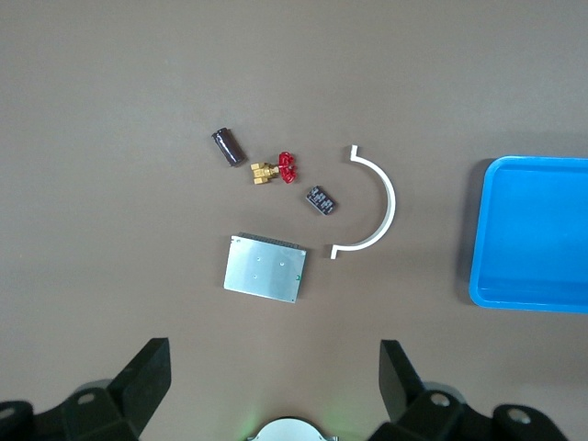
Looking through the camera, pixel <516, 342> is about 66.1 cm away.
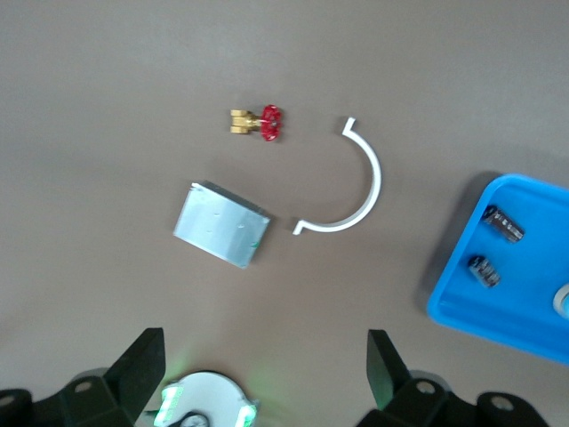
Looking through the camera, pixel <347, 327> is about 62.3 cm away.
